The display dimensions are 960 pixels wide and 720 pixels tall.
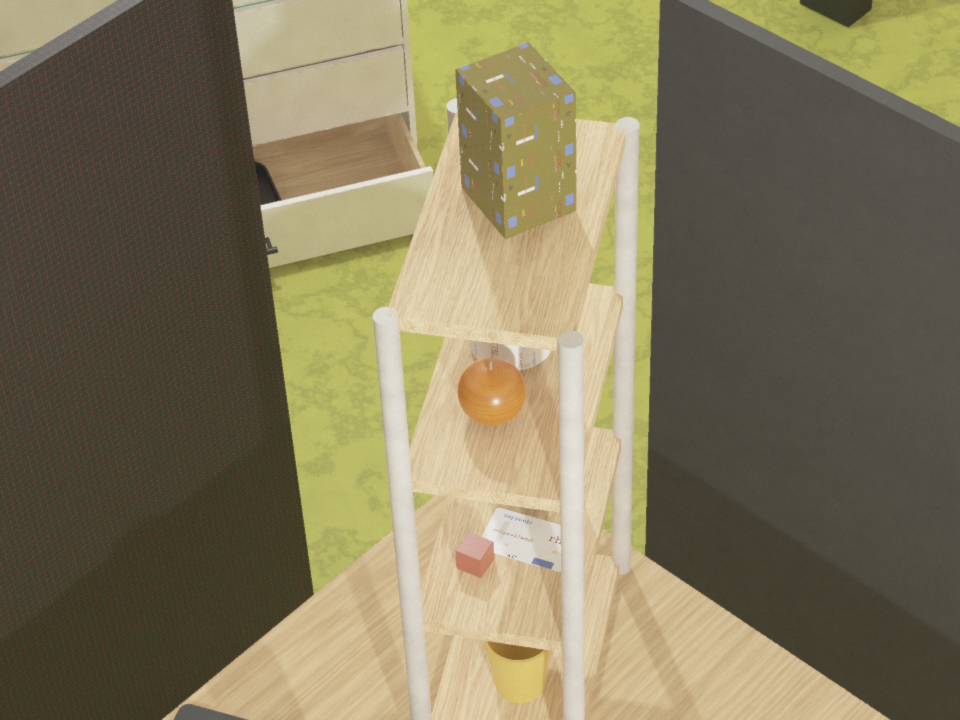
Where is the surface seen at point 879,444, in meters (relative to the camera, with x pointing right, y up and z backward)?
(0.440, -0.093, -2.531)

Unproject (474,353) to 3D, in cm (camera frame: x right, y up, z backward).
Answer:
(-0.5, 0.6, -206.2)

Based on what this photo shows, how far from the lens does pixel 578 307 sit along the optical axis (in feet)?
6.011

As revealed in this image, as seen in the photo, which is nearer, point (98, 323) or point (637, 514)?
point (98, 323)

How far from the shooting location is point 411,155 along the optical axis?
3845mm

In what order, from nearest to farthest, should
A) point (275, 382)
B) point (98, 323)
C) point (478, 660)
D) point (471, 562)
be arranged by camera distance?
point (471, 562) → point (478, 660) → point (98, 323) → point (275, 382)

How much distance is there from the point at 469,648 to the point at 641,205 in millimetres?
1668

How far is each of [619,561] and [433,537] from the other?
0.205 m

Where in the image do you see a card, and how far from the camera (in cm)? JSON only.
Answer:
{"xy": [525, 539], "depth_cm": 217.4}

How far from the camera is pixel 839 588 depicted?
2742 mm

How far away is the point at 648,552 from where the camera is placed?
300.6 centimetres

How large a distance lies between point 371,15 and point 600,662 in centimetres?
162.3

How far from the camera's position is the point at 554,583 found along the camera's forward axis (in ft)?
7.010

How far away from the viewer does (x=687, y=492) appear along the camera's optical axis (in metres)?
2.860

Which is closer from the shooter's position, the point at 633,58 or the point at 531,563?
the point at 531,563

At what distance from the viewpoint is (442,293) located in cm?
184.9

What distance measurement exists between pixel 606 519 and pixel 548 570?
1257mm

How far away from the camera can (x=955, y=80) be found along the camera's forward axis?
4083mm
